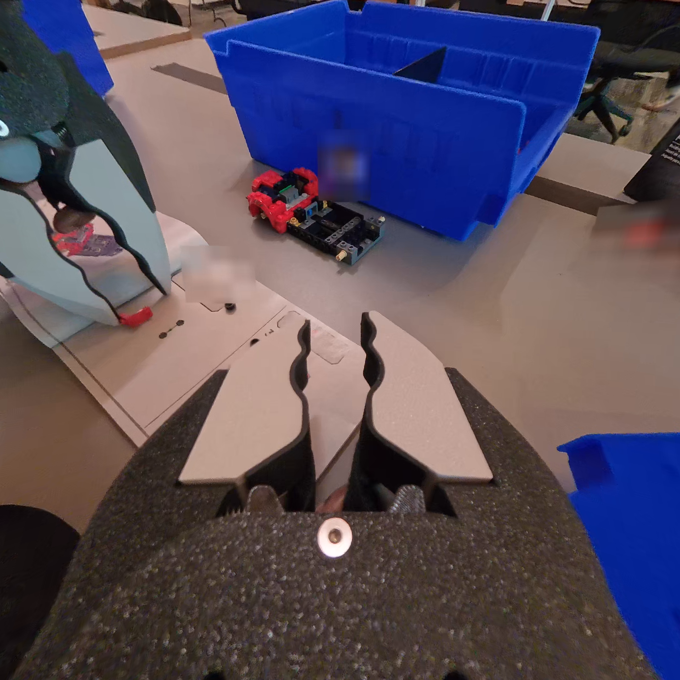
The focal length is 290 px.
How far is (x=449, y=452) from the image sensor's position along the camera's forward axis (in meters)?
0.068

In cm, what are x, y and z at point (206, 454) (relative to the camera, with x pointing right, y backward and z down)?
(-3.2, -6.8, 2.7)

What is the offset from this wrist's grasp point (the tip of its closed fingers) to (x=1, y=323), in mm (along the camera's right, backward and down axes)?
(-236, -56, -2)

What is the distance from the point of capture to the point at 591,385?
0.184 m

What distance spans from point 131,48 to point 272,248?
66.2 cm

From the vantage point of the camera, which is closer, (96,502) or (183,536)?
(183,536)

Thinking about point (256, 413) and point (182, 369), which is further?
point (182, 369)

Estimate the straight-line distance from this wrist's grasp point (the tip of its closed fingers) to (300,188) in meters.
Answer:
0.187

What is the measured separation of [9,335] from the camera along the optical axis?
0.194 m

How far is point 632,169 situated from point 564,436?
385mm

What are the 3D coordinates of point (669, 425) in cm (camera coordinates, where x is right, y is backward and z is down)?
(19.6, -17.0, 5.1)

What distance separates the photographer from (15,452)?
154mm

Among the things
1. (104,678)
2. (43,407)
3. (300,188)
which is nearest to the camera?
(104,678)

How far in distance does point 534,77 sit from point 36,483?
1.663 ft

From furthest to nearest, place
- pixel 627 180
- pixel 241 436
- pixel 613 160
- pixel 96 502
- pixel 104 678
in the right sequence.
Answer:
pixel 613 160, pixel 627 180, pixel 96 502, pixel 241 436, pixel 104 678

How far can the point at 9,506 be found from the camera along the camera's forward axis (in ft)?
0.443

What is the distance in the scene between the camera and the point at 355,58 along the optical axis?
14.56 inches

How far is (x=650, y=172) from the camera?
0.946ft

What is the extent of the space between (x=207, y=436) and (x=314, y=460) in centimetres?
9.4

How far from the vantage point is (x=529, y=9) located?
42.37 inches

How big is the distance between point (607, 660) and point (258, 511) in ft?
0.185

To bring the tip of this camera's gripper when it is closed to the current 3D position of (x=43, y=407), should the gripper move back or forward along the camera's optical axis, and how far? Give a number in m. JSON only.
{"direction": "forward", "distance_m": 0.024}

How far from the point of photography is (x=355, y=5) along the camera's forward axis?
1307mm

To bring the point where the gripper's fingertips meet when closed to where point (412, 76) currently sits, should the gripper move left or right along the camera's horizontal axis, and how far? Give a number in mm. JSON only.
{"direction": "right", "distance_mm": 75}

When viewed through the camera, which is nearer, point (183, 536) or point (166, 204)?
point (183, 536)

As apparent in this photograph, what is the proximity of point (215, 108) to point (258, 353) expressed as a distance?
19.26 inches

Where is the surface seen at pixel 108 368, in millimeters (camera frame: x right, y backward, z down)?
(-147, -181, 18)
